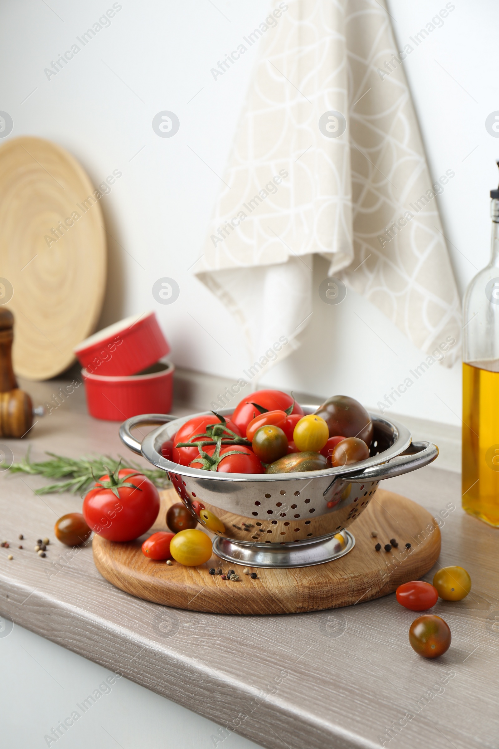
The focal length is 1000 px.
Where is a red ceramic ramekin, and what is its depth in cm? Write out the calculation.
Location: (123, 347)
Opposite edges: (79, 360), (163, 335)
Size in the image = sqrt((163 - 79)^2 + (360 - 335)^2) = 88 px
True size: about 11.0 cm
Distance from the camera = focal length * true size / size in the image = 1000 * 11.0 / 88 = 125.0 cm
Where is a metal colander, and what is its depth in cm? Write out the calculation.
Location: (281, 497)
Opposite edges: (122, 439), (434, 459)
Size in the image = sqrt((434 - 122)^2 + (459 - 439)^2) = 313 px
True size: about 24.8 cm
Distance from the camera = focal length * true size / size in the image = 1000 * 24.8 / 313 = 79.2 cm
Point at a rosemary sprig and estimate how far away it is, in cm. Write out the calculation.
Location: (81, 472)
Opposite edges: (10, 469), (165, 473)
Size in the image = sqrt((165 - 10)^2 + (473 - 469)^2) = 155 px
True size: about 16.4 cm
Distance from the camera = focal length * true size / size in the image = 1000 * 16.4 / 155 = 105.8 cm
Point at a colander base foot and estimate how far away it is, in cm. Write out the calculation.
Location: (285, 551)
Opposite edges: (216, 554), (354, 545)
Size in the image = sqrt((354 - 216)^2 + (554 - 545)^2) = 138 px
True size: about 11.4 cm
Distance from the camera = focal length * true size / size in the image = 1000 * 11.4 / 138 = 82.6 cm
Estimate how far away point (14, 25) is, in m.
1.490
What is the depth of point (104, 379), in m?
1.243
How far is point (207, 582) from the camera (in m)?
0.795
